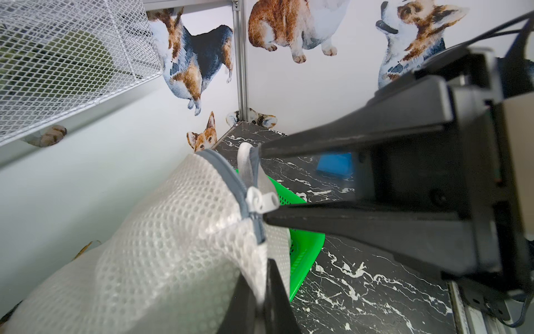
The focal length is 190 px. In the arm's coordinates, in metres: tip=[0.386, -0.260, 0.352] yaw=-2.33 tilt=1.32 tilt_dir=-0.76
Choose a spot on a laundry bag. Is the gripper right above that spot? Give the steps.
Laundry bag: at (173, 231)
Spot straight below the gripper: (261, 268)
Error right in the image ≈ -0.041 m
Error up in the image ≈ 0.007 m
Image right, in the arm's axes = (cos(yaw), sin(yaw)) = (cos(-2.33), sin(-2.33)) = (-0.688, -0.725)
Image up, in the arm's axes = (-sin(yaw), cos(yaw)) = (0.725, -0.688)
Move = error right * image right + error up * image up = -0.041 * (-0.688, -0.725) + 0.007 * (0.725, -0.688) = (0.033, 0.025) m
Target = tip + move = (0.386, -0.260) + (0.033, 0.025) = (0.419, -0.235) m
Length of the move = sqrt(0.033^2 + 0.025^2) = 0.041 m
Lined up (within 0.02 m)? 0.041 >= 0.02, so no
